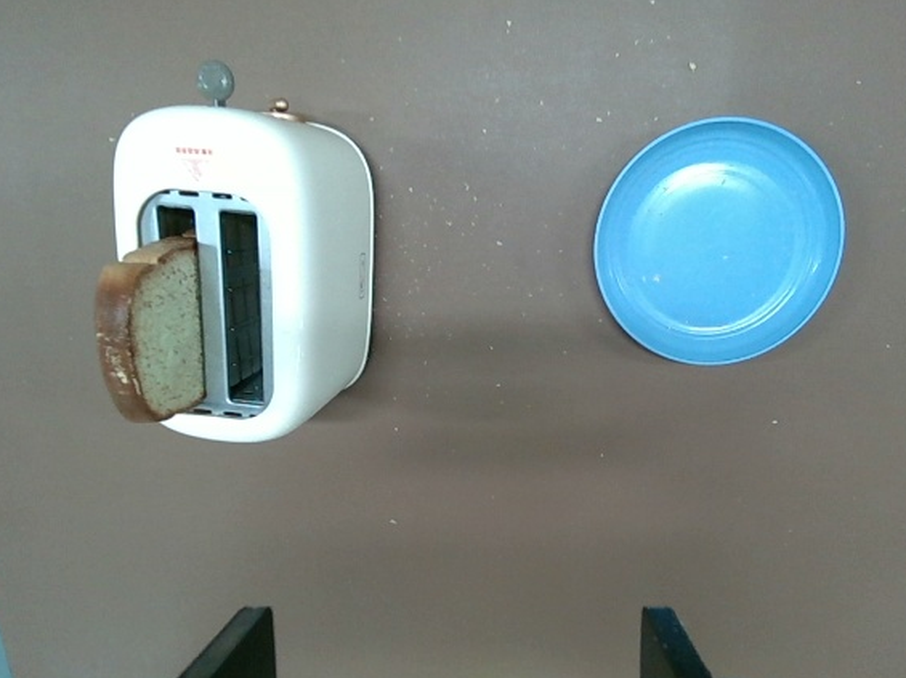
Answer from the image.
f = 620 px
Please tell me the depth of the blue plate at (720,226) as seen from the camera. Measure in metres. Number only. 0.514
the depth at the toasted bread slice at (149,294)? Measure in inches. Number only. 14.0
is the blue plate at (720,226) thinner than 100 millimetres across Nope
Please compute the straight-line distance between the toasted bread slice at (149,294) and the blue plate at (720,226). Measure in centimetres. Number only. 42.3
